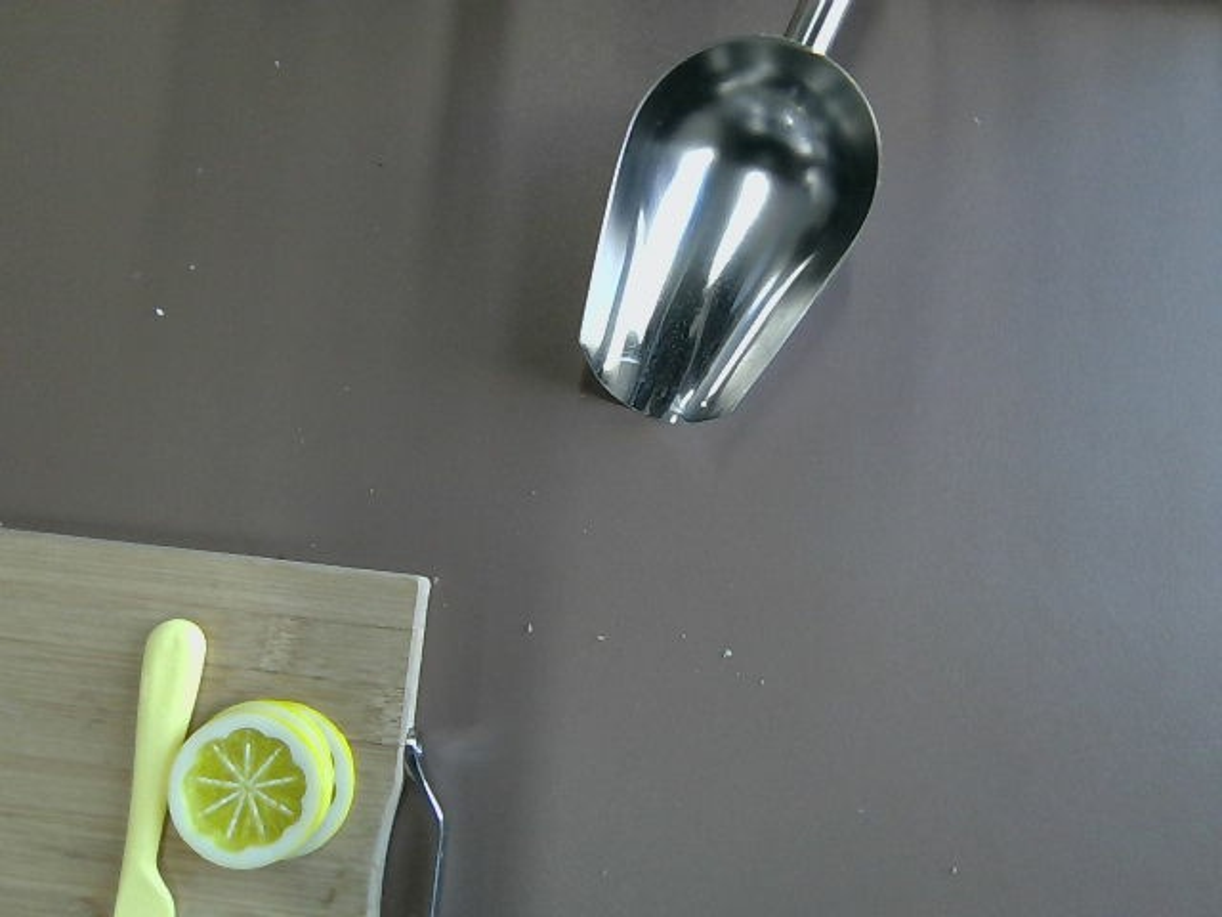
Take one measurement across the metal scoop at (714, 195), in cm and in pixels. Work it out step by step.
Physical size ≈ 9.3 cm
Opposite edges: (619, 164), (852, 242)
Size in pixels = √((852 − 619)² + (242 − 164)²) = 246 px
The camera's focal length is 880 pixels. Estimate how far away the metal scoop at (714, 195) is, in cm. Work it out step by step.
Depth = focal length × physical size / size in pixels = 880 × 9.3 / 246 = 33.3 cm
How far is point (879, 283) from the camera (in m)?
0.363
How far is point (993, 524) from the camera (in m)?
0.354
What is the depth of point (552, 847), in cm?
34.8
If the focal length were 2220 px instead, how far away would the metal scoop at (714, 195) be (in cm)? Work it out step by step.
Depth = focal length × physical size / size in pixels = 2220 × 9.3 / 246 = 83.9 cm
